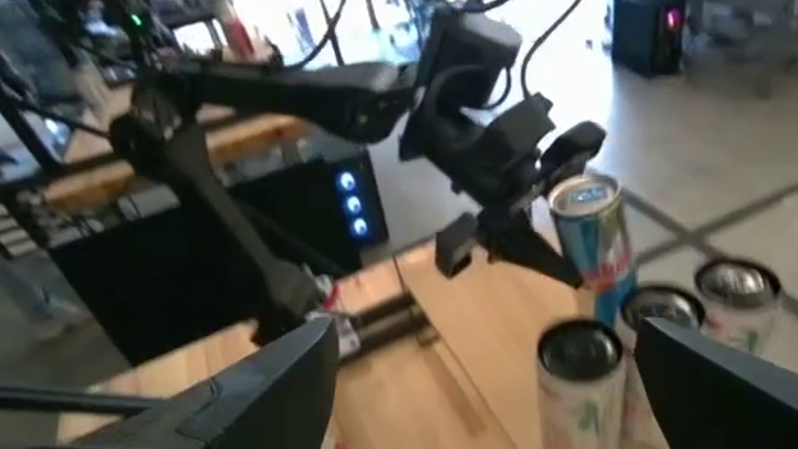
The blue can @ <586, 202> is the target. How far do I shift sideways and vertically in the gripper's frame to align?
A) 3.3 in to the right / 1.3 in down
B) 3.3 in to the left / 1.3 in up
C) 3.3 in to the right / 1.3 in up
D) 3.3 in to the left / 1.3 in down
A)

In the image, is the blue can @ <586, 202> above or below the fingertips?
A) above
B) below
A)

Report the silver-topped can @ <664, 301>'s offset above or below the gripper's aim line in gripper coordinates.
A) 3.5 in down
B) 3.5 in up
A)

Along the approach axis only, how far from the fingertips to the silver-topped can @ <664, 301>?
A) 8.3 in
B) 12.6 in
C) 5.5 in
A)

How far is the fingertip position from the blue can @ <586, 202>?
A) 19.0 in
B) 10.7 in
B)

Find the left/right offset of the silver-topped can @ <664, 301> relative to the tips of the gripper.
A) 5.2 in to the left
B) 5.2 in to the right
B)

